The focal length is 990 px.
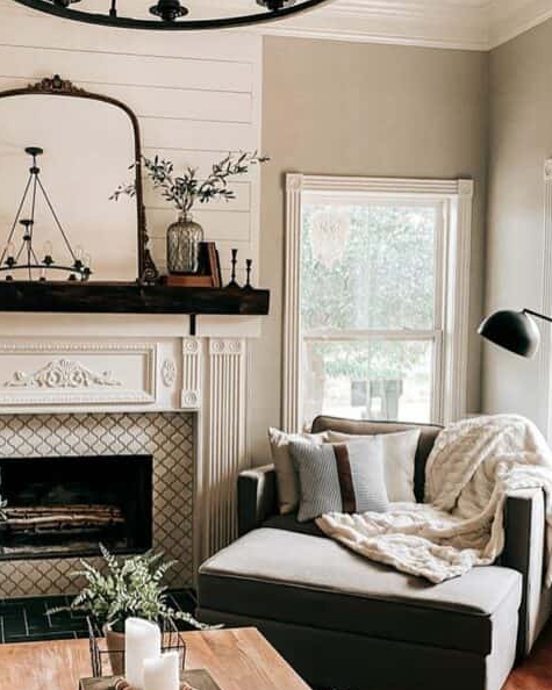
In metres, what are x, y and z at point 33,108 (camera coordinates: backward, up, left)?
(-4.58, 1.09, 1.12)

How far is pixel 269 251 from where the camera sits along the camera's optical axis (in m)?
4.95

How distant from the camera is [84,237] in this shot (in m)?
4.62

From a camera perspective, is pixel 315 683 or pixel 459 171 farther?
pixel 459 171

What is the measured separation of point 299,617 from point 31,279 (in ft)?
6.75

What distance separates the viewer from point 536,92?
15.8 feet

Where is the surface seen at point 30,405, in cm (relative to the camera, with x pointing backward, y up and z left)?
(-456, -28, 115)

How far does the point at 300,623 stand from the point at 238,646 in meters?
0.83

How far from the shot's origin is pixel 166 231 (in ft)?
15.5

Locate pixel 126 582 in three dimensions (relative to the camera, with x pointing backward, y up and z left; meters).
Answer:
(-2.40, -0.59, 0.37)

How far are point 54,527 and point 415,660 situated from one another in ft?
7.06

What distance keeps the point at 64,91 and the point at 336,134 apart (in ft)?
4.43

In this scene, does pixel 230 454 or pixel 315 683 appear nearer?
pixel 315 683

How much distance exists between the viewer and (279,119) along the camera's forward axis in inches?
195

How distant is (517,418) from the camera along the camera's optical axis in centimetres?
442

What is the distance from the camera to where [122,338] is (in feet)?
15.3

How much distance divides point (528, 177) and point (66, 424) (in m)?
2.52

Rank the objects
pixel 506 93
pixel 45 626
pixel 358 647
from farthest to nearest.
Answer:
pixel 506 93 > pixel 45 626 > pixel 358 647

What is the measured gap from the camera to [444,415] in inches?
207

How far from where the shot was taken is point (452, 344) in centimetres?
524

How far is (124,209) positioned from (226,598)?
2.00 metres

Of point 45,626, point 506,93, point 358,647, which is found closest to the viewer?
point 358,647

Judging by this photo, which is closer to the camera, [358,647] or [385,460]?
[358,647]
